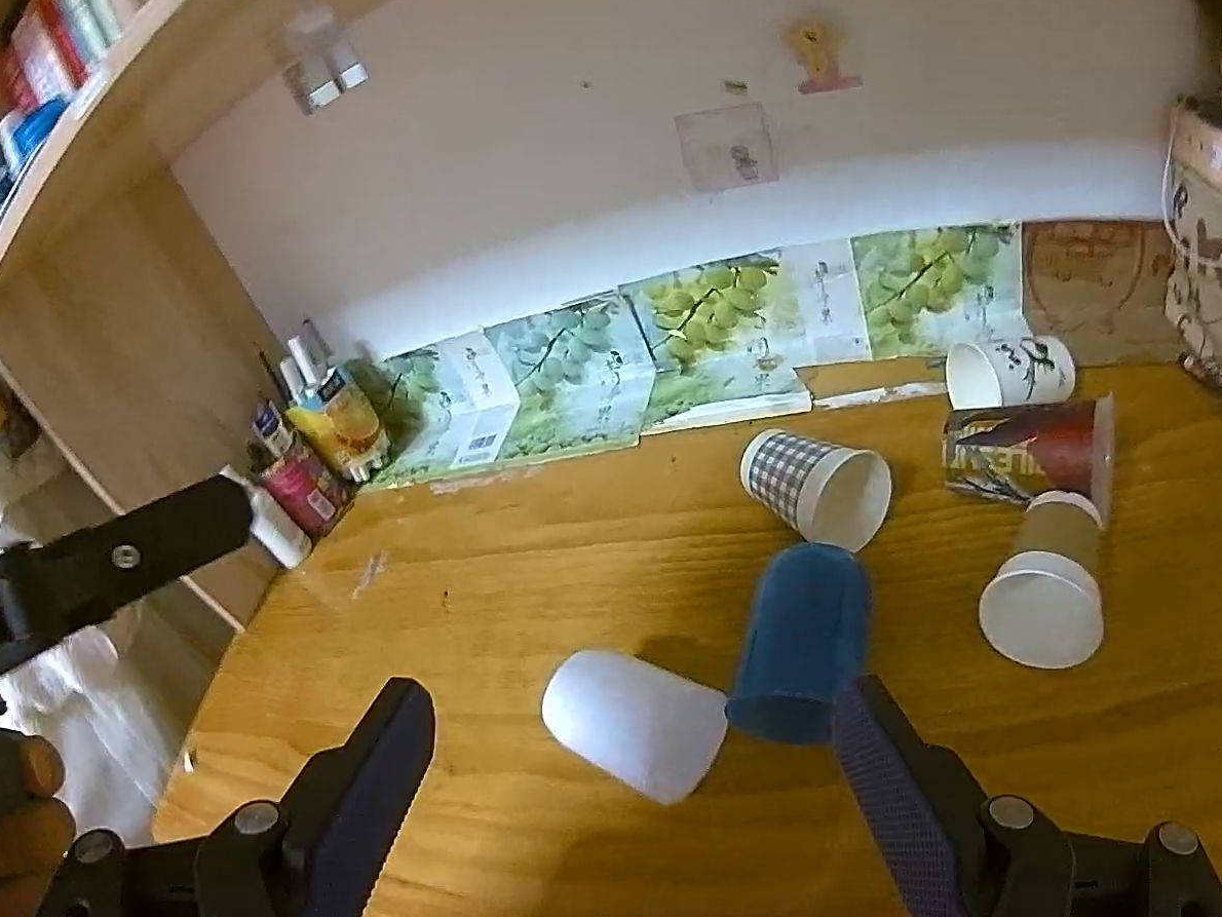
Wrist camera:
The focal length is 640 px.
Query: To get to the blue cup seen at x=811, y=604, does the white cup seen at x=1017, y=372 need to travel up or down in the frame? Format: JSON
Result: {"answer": "down"}
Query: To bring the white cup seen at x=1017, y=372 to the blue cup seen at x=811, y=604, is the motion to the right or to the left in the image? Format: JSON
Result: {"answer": "left"}
